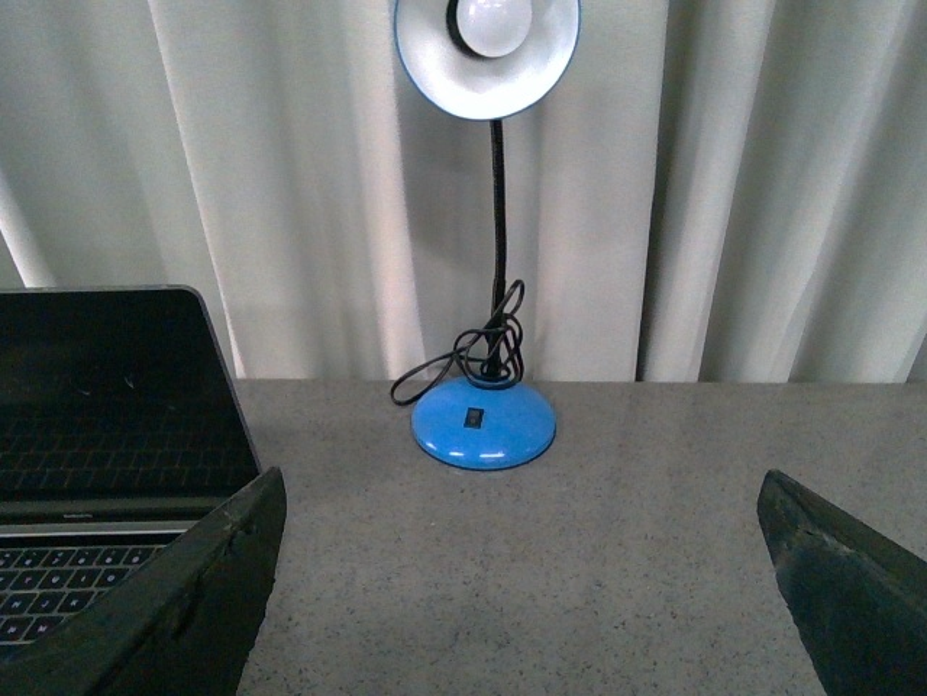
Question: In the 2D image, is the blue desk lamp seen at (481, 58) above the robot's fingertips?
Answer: yes

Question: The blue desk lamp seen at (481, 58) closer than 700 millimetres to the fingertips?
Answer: yes

